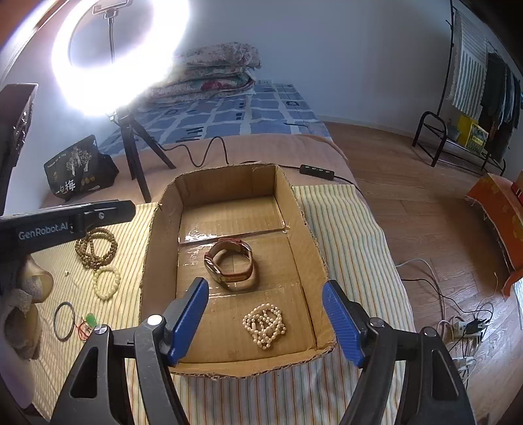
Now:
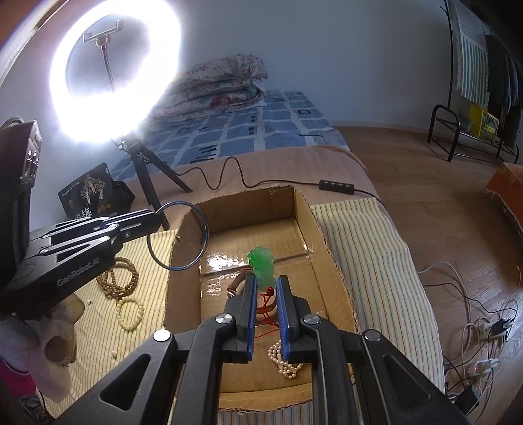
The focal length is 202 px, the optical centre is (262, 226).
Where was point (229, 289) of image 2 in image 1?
[206, 257]
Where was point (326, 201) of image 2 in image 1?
[306, 183]
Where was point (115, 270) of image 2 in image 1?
[94, 241]
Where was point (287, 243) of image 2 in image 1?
[265, 219]
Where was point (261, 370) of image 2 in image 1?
[234, 340]
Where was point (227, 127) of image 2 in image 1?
[215, 111]
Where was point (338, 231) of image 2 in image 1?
[315, 212]
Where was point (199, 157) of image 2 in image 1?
[185, 137]
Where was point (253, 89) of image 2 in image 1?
[245, 77]
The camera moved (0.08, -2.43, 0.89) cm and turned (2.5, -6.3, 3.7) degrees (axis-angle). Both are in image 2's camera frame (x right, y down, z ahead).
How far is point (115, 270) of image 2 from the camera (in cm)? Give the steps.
Same point in image 1: (94, 241)
Lens distortion: too large to triangulate
Depth by eye: about 30.5 cm
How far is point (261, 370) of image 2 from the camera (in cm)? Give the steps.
Same point in image 1: (234, 340)
Lens distortion: too large to triangulate
Depth by eye: about 17.6 cm
